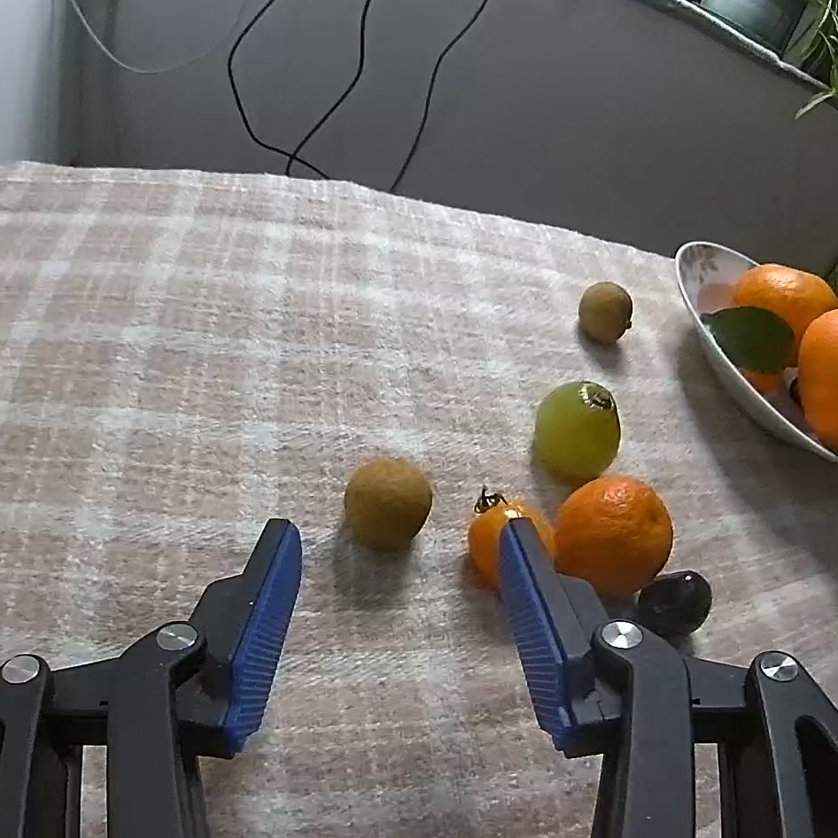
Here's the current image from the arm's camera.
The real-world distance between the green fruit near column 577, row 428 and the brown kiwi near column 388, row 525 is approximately 0.076 m.
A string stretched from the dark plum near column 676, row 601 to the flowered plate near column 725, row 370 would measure 0.129 m.
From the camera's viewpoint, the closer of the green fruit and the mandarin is the mandarin.
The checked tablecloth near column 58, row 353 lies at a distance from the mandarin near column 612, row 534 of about 0.195 m.
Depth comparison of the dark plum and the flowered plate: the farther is the flowered plate.
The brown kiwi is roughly 0.024 m across.
